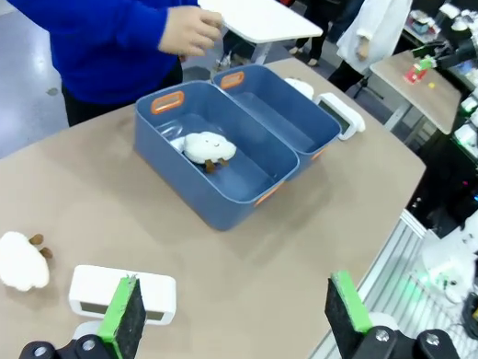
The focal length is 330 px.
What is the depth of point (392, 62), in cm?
197.0
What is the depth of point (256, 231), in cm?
59.2
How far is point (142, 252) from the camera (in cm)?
49.4
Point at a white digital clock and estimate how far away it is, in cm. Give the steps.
Position in the image: (351, 121)
Opposite edges: (327, 93), (354, 133)
Size in pixels = sqrt((354 - 327)^2 + (133 - 93)^2) = 48 px
True size ≈ 13.4 cm
Depth = focal length * true size / size in pixels = 330 * 13.4 / 48 = 92.1 cm
